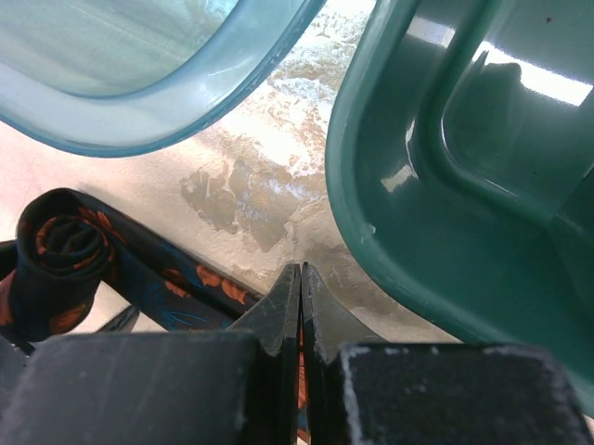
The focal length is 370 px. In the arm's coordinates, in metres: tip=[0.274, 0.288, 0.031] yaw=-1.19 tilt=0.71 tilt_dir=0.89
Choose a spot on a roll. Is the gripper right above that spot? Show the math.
Roll: at (61, 250)
Going straight down, the gripper lands at: (317, 256)
Offset right in the picture ~ -0.129 m
Offset up in the picture ~ -0.004 m
Picture right, in the arm's axes = (cos(yaw), sin(yaw)) = (cos(-1.19), sin(-1.19)) = (0.372, -0.928)
Picture up, in the arm's axes = (-sin(yaw), cos(yaw)) = (0.928, 0.372)
Move = offset right * picture right + offset up * picture up = -0.129 * (0.372, -0.928) + (-0.004) * (0.928, 0.372) = (-0.052, 0.118) m
Goal = tip + move = (0.274, 0.288) + (-0.052, 0.118) = (0.222, 0.406) m
Length of the move = sqrt((-0.052)**2 + 0.118**2) = 0.129 m
Lined up (within 0.02 m)? 0.129 >= 0.02, so no
